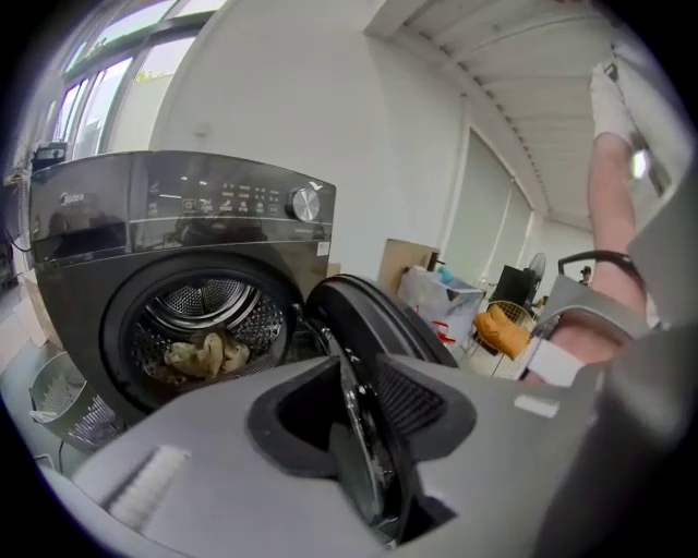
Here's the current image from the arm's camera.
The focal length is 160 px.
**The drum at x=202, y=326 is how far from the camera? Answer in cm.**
around 54.3 cm

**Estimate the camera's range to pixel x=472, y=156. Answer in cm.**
around 137.2 cm

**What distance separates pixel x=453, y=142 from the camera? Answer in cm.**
around 109.4 cm

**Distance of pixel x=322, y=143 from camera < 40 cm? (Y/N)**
N

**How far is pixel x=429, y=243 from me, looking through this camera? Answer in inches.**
around 54.6 in

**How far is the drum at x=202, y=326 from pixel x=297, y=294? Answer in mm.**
around 560 mm

